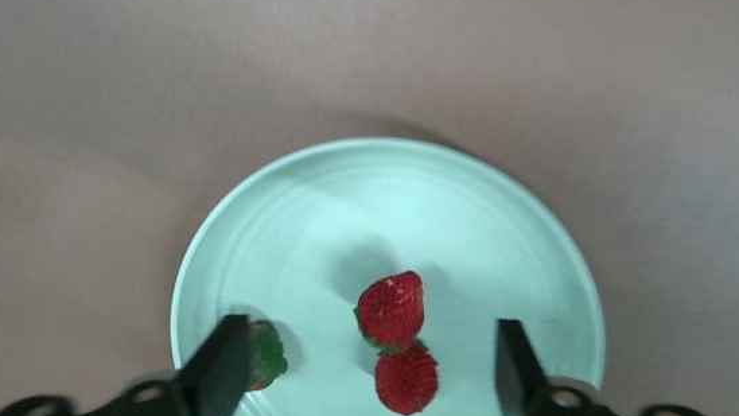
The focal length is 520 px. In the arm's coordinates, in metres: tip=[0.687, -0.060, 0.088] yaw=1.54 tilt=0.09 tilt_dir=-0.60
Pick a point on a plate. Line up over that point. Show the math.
Plate: pixel (307, 222)
Going straight down, the gripper lands at: (392, 259)
Gap right in the picture ≈ -0.040 m
Gap up in the picture ≈ 0.019 m
Picture right, in the arm's axes = (cos(yaw), sin(yaw)) = (cos(1.54), sin(1.54)) = (0.031, 1.000)
Picture up, in the arm's axes = (-sin(yaw), cos(yaw)) = (-1.000, 0.031)
Move = gap right × picture right + gap up × picture up = -0.040 × (0.031, 1.000) + 0.019 × (-1.000, 0.031) = (-0.020, -0.039) m
New position = tip + move = (0.687, -0.060) + (-0.020, -0.039) = (0.667, -0.099) m
Distance to move = √((-0.020)² + (-0.039)²) = 0.044 m
Lined up before moving (within 0.02 m)? 0.044 ≥ 0.02, so no
